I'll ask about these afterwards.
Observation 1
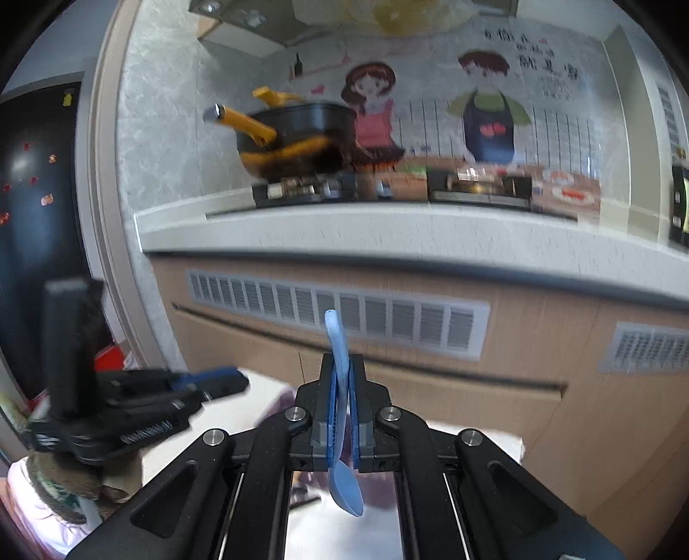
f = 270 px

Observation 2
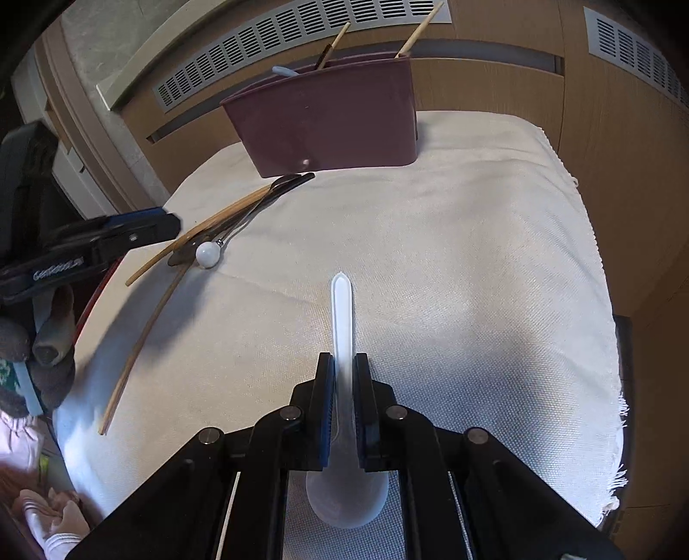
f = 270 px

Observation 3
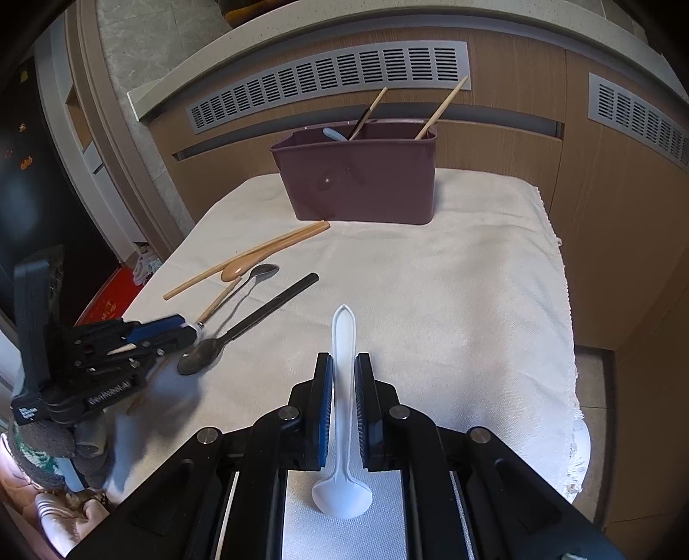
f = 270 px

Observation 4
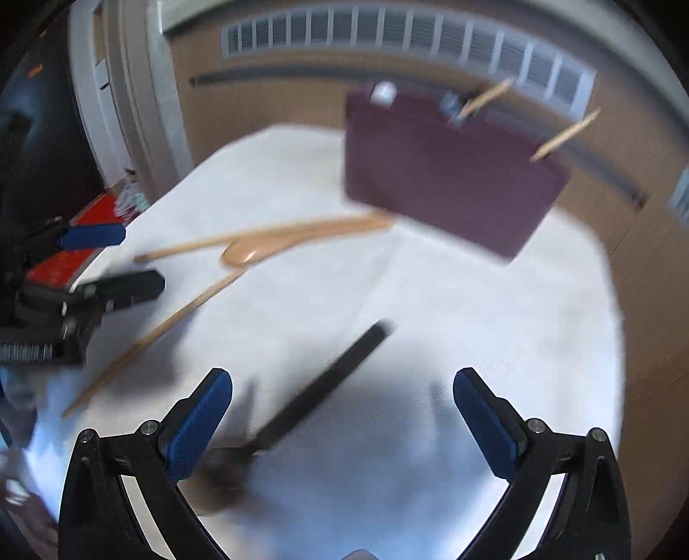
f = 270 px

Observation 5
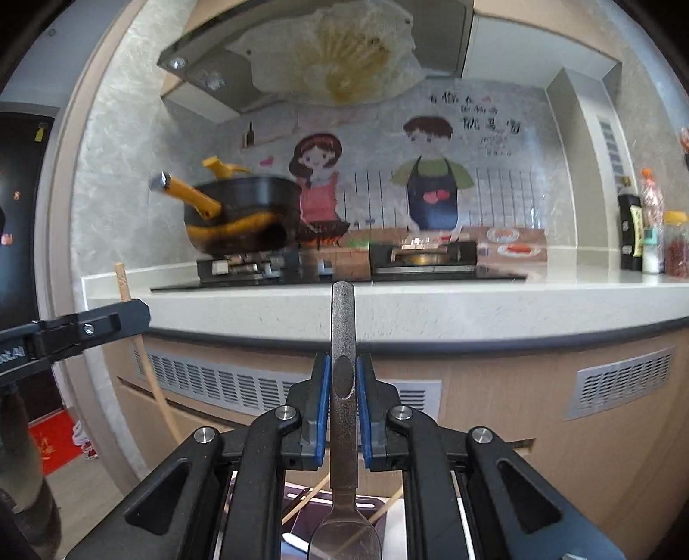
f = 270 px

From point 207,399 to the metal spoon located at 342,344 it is 37 cm.
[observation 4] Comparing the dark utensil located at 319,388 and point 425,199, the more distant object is point 425,199.
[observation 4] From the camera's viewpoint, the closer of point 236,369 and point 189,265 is point 236,369.
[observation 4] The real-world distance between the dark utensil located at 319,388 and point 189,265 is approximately 15 cm.
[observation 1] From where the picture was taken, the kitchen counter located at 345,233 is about 30 cm away.
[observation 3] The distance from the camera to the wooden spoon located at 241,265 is 30 cm.
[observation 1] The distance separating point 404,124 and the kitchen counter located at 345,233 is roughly 64 cm.
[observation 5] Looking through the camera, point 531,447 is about 25 cm away.
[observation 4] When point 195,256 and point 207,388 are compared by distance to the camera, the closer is point 207,388.
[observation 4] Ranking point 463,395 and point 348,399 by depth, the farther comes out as point 348,399.
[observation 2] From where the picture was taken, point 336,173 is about 24 cm away.
